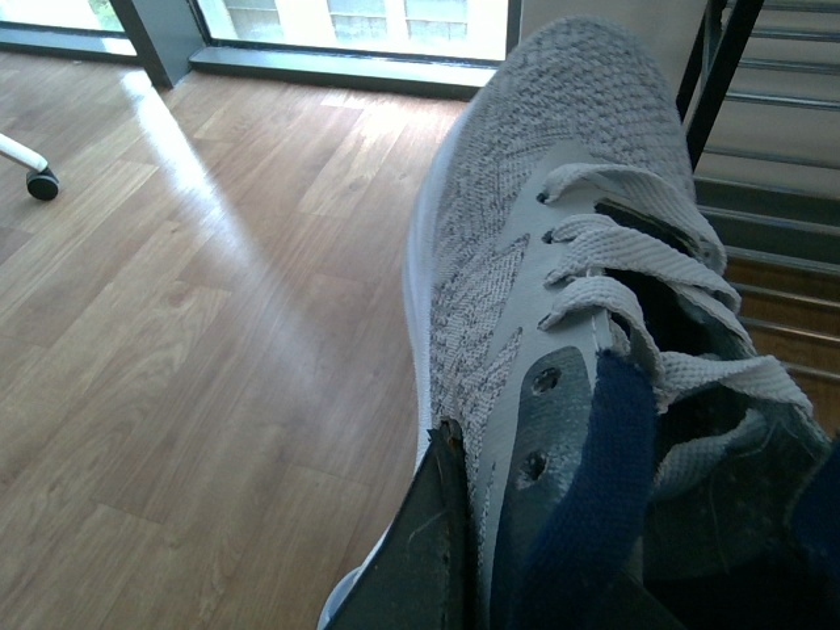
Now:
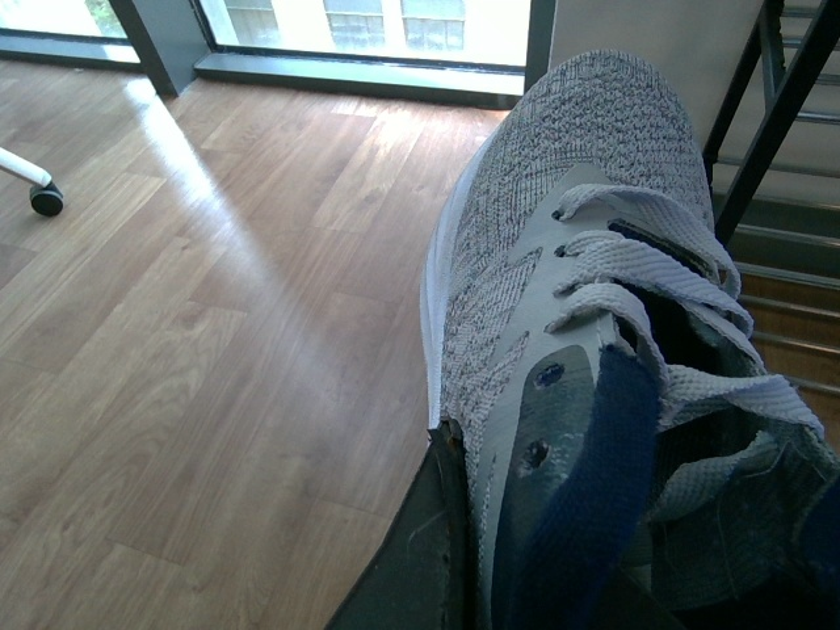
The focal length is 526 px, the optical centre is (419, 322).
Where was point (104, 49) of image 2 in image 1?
[102, 42]
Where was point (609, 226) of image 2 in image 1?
moved
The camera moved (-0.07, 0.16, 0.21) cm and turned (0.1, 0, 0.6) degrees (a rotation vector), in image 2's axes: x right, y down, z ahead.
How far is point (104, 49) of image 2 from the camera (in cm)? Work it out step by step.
Same point in image 1: (102, 42)
Lens distortion: small
With the camera's turn undone = (102, 42) rotated by (-0.1, 0, -0.6) degrees = (99, 47)
Shift in x = 99 − 104 = -5 px, too small to triangulate
Depth by eye ≈ 148.2 cm
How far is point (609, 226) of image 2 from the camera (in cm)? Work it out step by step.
Same point in image 1: it moved, so can't triangulate
Depth by eye ≈ 10.9 cm
